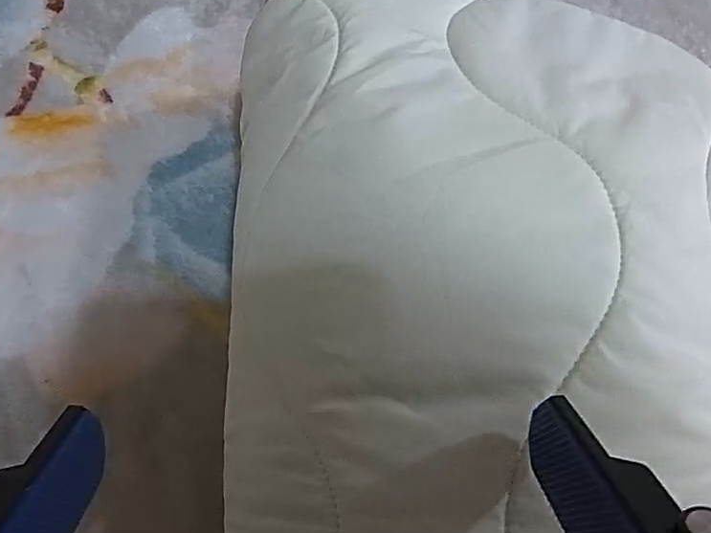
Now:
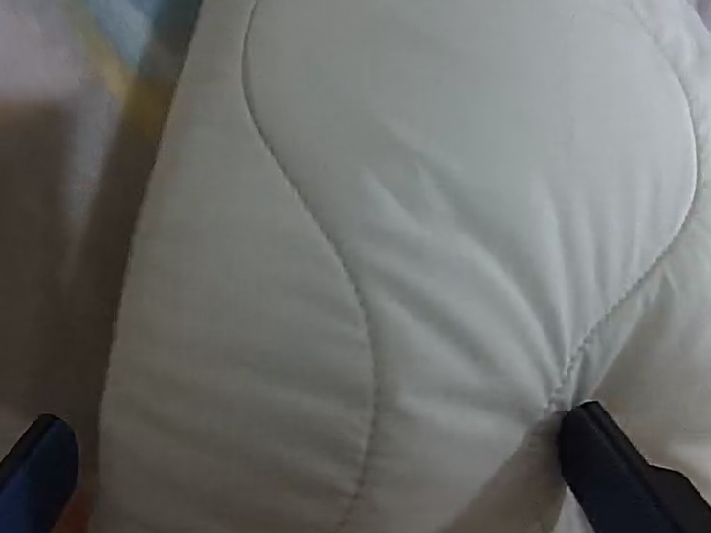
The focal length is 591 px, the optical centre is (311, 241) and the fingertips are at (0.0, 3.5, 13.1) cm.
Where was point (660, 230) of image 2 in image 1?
[584, 318]
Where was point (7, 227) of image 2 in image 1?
[160, 442]
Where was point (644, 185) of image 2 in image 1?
[551, 290]
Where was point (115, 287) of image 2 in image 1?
[222, 473]
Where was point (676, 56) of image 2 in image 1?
[586, 142]
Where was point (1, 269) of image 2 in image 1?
[163, 471]
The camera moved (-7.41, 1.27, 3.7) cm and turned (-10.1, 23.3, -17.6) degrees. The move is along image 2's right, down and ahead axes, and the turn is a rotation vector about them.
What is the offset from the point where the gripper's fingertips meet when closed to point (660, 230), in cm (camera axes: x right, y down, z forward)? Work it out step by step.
In image 1: (584, 318)
Lens distortion: too large to triangulate
Estimated depth ≈ 11.2 cm
Right of the camera ≈ 7.6 cm
Down from the camera ≈ -0.2 cm
From the fingertips = (right, down, depth) − fingertips = (7.6, -0.2, 11.2) − (0.0, 3.5, 13.1) = (7.6, -3.7, -1.9) cm
Would the fingertips close on that exact spot? no
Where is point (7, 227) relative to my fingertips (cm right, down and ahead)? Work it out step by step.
In image 1: (160, 442)
Lens distortion: large, but it has little effect on this depth
Without the rotation = (160, 442) rotated by (10.1, -23.3, 17.6) degrees = (-181, 258)
Disparity in x = -181 − 7 = -188 px
Pixels from centre = -181 − 311 = -492 px
Depth = (focal length × move right − pixels from centre × move ahead) / disparity = (591 × (-7.41) − (-492) × 3.7) / (-188) = (-4379.31 − (-1820.4)) / (-188) = -2558.91 / (-188) = 13.6 cm
Right of the camera ≈ -7.8 cm
Down from the camera ≈ -0.4 cm
From the fingertips = (right, down, depth) − fingertips = (-7.8, -0.4, 13.6) − (0.0, 3.5, 13.1) = (-7.8, -3.9, 0.5) cm
Would the fingertips close on that exact spot? no
